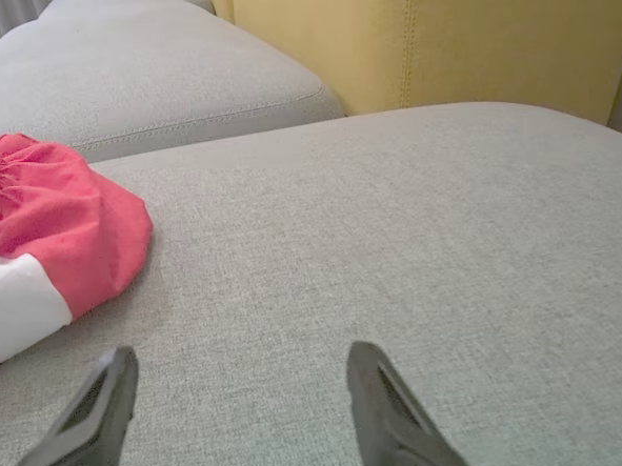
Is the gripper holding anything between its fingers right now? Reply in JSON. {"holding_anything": false}
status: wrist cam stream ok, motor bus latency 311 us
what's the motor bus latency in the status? The motor bus latency is 311 us.
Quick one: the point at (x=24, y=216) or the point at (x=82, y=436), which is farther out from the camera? the point at (x=24, y=216)
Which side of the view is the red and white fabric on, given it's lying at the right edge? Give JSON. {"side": "left", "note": "the red and white fabric is at the left edge, not the right"}
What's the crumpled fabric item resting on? the grey upholstered seat
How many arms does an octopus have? An octopus has eight arms.
